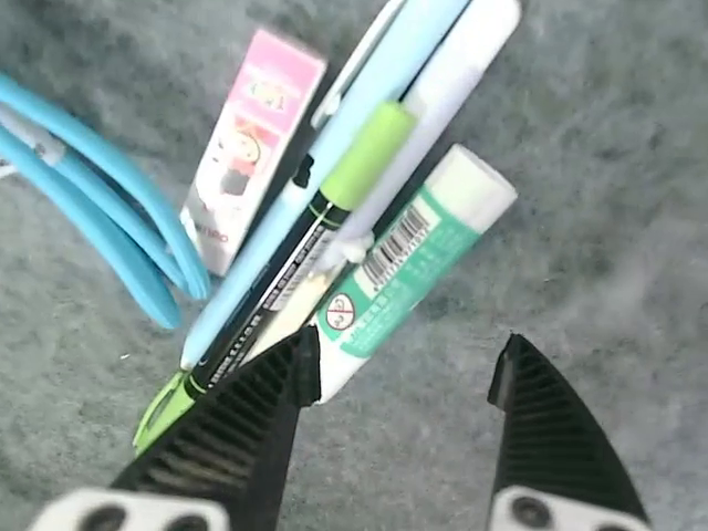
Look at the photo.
Query: Tell me the distance from the viewpoint to the spot at x=532, y=332.
Result: About 14.8cm.
Query: Need to know the nearer one: the spot at x=616, y=427 or the spot at x=236, y=468.
Result: The spot at x=236, y=468.
Query: I'm checking: the spot at x=73, y=29 further than 9cm from the camera? (yes/no)
Result: Yes.
Query: How far do you reckon the spot at x=532, y=332 is from the spot at x=52, y=118?
Result: About 13.3cm.
